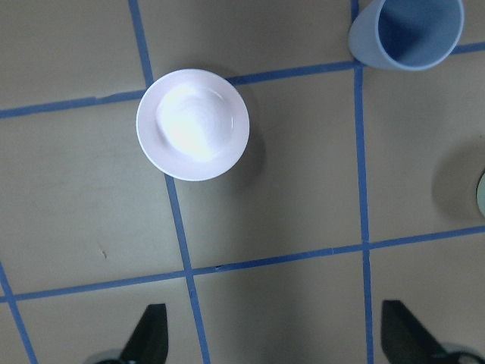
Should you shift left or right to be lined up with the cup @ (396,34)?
To grasp the cup @ (396,34), the jaws have to slide right.

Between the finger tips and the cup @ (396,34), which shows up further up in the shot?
In the shot, the cup @ (396,34) appears further up.

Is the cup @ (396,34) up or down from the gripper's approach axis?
In the tool frame, the vertical direction toward the cup @ (396,34) is up.

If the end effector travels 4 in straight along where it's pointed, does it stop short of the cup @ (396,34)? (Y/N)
Y

